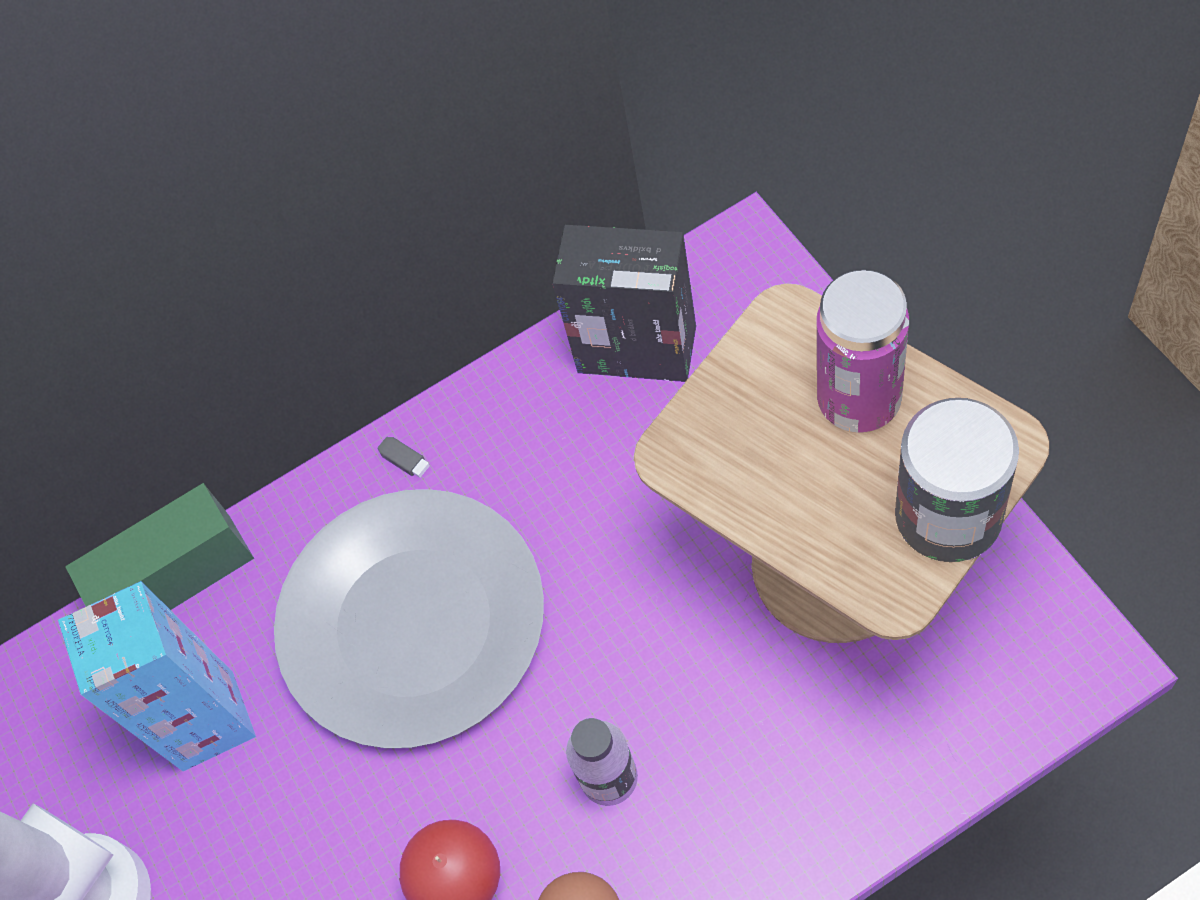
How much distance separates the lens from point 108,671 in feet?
3.78

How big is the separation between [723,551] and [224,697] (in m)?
0.43

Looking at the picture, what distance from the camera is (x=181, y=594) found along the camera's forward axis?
1390 mm

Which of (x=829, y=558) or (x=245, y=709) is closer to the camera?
(x=829, y=558)

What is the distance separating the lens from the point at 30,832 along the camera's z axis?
1.09 m

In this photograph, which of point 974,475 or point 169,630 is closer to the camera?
point 974,475

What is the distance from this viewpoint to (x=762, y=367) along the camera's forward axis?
1.19 m

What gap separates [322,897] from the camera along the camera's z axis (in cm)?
126.8

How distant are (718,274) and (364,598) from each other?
0.44 meters

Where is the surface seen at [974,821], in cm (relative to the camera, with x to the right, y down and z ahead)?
(29.4, 29.2, 124.9)

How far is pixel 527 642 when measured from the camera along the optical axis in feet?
4.34

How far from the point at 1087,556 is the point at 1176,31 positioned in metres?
0.95

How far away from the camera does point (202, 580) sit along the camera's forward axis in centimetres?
139.1

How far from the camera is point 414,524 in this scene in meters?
1.39

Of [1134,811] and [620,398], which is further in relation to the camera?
[1134,811]

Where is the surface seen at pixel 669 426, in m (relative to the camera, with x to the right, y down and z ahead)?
(0.051, -0.017, 1.174)

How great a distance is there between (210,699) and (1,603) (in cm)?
74.2
